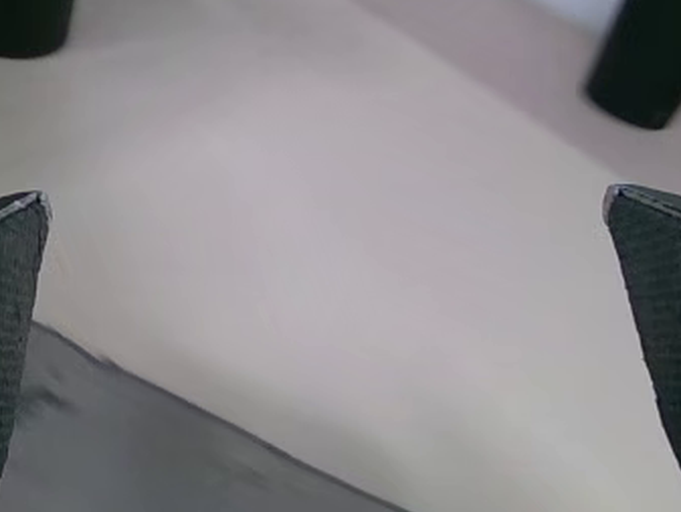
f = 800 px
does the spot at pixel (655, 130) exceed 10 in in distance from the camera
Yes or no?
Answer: yes
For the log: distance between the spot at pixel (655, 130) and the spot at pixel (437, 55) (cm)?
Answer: ~14 cm
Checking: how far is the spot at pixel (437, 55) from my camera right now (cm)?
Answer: ~51 cm
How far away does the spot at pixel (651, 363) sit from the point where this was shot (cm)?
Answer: ~10 cm
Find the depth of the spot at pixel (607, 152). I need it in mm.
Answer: ~464 mm
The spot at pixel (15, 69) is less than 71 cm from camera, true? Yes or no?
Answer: yes
